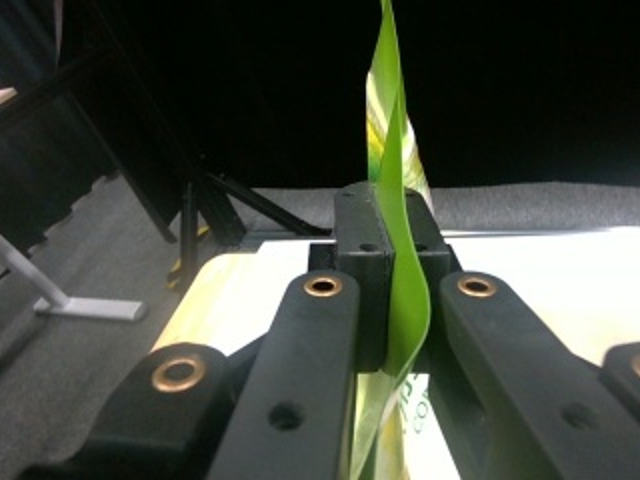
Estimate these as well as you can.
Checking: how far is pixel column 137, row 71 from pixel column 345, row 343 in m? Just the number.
1.28
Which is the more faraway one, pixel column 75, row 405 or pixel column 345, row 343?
pixel column 75, row 405
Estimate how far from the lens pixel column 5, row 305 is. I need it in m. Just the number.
1.89
